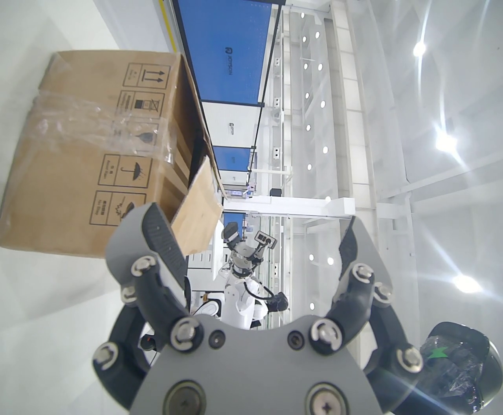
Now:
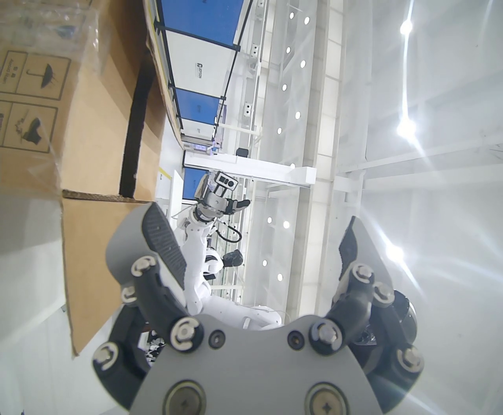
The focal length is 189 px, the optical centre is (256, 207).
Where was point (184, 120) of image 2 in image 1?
[221, 171]
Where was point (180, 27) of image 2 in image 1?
[213, 97]
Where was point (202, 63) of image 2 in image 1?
[234, 122]
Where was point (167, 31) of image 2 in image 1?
[203, 102]
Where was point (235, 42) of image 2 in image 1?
[259, 100]
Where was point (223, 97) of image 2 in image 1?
[253, 147]
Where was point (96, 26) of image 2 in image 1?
[167, 131]
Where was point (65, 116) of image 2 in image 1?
[151, 199]
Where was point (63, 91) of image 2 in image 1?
[149, 181]
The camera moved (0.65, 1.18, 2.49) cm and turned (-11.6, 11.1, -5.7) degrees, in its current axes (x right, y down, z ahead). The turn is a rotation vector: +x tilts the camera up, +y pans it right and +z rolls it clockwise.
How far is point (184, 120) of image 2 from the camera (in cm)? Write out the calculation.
In image 1: (221, 171)
Lens distortion: small
With the camera's turn undone = (221, 171) rotated by (11.6, -11.1, 5.7) degrees = (184, 120)
Parallax in x = 184 - 184 = 0 px, too small to triangulate
Depth by eye ≈ 512.4 cm
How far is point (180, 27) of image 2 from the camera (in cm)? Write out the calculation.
In image 1: (213, 97)
Lens distortion: too large to triangulate
Depth by eye ≈ 231.2 cm
